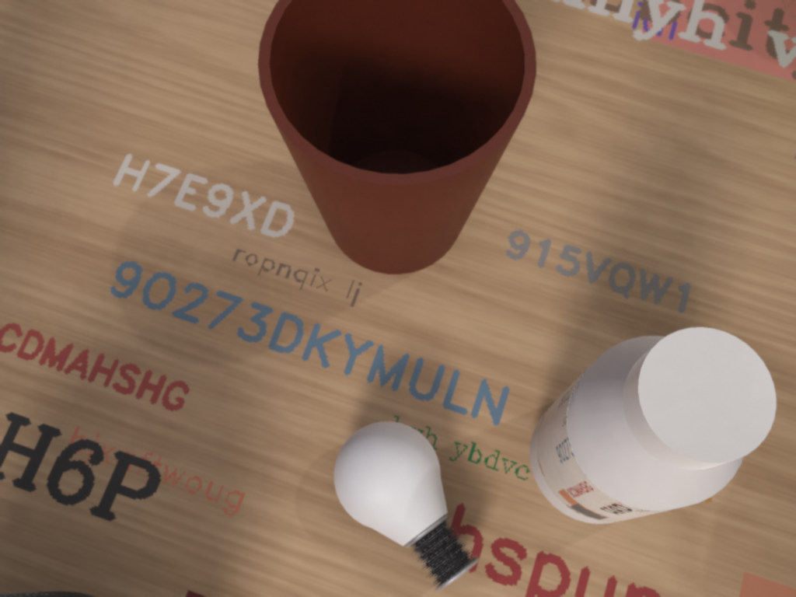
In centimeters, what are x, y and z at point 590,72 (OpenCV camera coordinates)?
(7.5, -8.8, 33.3)

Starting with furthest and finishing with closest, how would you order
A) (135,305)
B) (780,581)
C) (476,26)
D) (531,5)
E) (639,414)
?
(531,5), (135,305), (780,581), (476,26), (639,414)

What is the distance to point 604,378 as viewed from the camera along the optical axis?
21.2cm

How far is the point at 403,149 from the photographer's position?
0.317 m

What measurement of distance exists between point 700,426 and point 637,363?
2.0cm

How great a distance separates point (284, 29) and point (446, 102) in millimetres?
70

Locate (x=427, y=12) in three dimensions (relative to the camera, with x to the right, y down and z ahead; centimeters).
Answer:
(0.9, -8.4, 25.1)

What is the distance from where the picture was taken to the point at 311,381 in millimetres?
295

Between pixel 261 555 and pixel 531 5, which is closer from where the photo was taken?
pixel 261 555

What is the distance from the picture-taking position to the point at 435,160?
0.314 m

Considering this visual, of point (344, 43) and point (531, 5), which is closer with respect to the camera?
point (344, 43)

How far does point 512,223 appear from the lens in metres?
0.314

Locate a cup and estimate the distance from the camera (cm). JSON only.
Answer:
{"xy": [396, 114], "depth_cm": 29.8}

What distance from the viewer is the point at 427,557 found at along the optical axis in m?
0.259

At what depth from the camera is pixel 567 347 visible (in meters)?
0.300

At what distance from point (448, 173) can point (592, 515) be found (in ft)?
0.385

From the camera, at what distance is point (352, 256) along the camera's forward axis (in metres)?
0.301

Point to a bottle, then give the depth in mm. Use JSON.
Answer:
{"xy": [653, 426], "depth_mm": 184}

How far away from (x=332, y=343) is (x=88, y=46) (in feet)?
0.507
